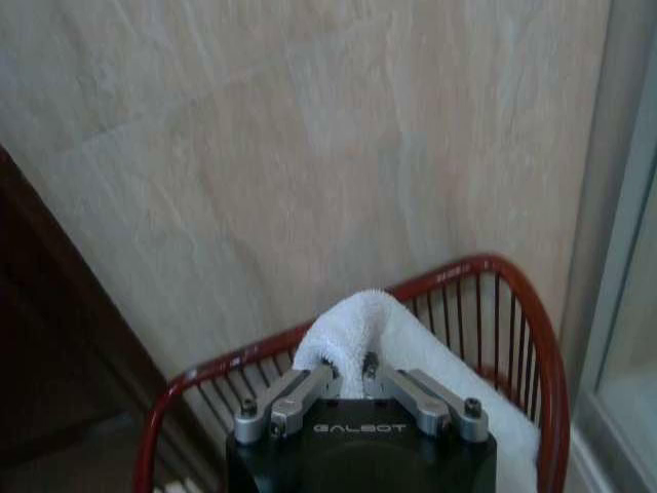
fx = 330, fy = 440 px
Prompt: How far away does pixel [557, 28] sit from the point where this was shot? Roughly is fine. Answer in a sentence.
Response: Pixel [557, 28] sits 27 centimetres from the camera.

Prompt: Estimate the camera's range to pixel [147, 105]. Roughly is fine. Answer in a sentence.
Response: In camera coordinates, pixel [147, 105] has a depth of 27 centimetres.

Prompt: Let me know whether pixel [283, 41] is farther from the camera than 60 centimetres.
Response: No.

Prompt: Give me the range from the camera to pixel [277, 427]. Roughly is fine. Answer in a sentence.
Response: From the viewpoint of this photo, pixel [277, 427] is 12 centimetres away.

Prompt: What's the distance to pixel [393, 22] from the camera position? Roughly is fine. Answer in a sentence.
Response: The z-distance from the camera to pixel [393, 22] is 26 centimetres.

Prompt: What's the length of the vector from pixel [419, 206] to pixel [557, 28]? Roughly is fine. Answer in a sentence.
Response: Pixel [419, 206] and pixel [557, 28] sit about 15 centimetres from each other.

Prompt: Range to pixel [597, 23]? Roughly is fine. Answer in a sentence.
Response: The z-distance from the camera to pixel [597, 23] is 27 centimetres.

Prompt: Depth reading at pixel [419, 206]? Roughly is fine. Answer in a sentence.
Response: In this image, the depth of pixel [419, 206] is roughly 33 centimetres.

